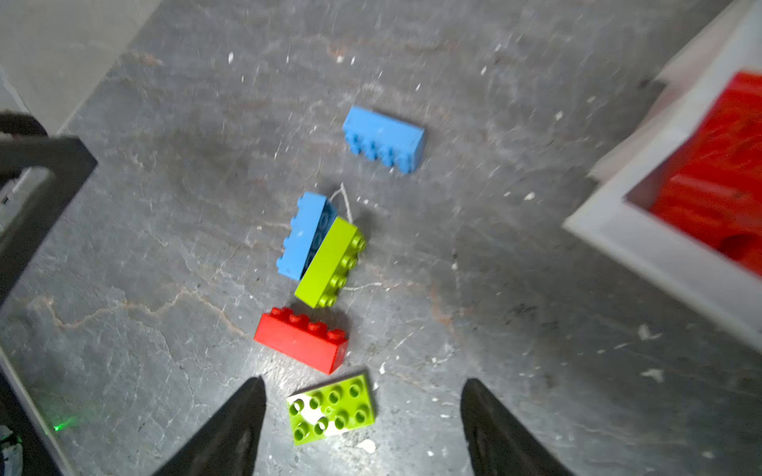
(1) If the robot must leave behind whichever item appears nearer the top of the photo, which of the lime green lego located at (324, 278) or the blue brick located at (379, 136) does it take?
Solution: The lime green lego.
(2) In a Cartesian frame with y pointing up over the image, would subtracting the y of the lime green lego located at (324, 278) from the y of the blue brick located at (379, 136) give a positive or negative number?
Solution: Positive.
